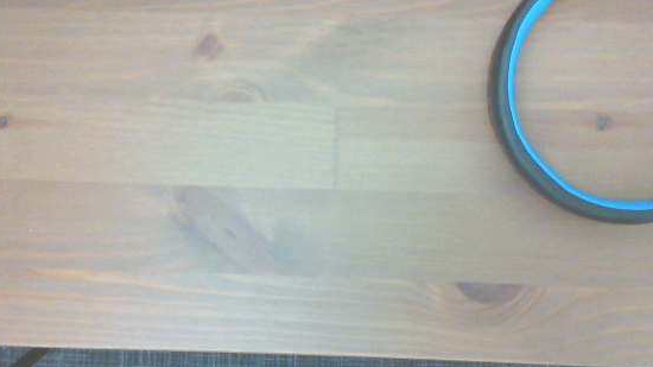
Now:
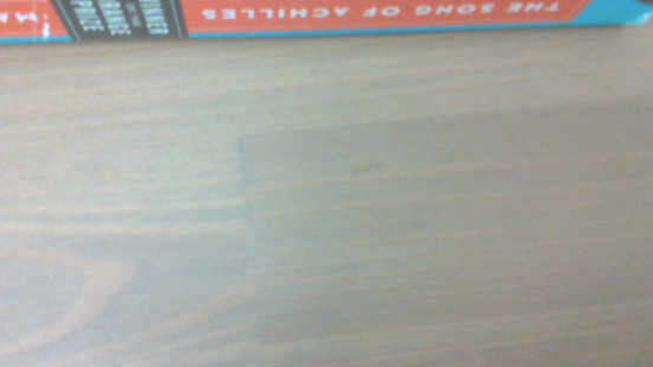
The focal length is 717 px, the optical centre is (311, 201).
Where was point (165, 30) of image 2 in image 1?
out of view
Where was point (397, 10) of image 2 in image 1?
out of view
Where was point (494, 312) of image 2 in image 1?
out of view
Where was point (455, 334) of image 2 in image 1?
out of view
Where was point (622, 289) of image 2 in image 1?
out of view
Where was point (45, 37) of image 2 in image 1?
out of view
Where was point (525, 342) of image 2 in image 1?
out of view
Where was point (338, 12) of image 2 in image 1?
out of view
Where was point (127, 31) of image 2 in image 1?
out of view
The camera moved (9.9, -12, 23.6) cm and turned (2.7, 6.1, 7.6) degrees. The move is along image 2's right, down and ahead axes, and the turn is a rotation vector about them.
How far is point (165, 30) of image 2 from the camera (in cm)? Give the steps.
In image 1: out of view, so can't triangulate
Estimated depth ≈ 14.6 cm
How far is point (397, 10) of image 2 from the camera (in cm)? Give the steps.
In image 1: out of view, so can't triangulate
Estimated depth ≈ 14.2 cm
